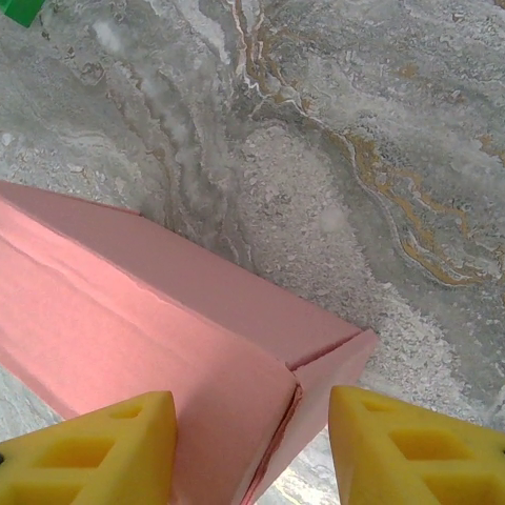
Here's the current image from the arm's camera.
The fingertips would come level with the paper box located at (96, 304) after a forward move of 3cm.
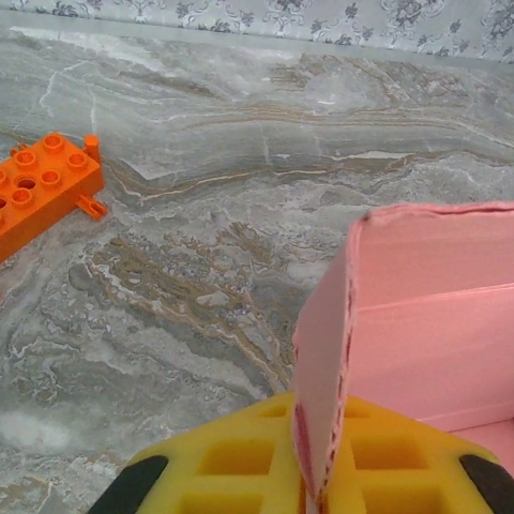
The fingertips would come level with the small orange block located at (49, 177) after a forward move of 13cm.
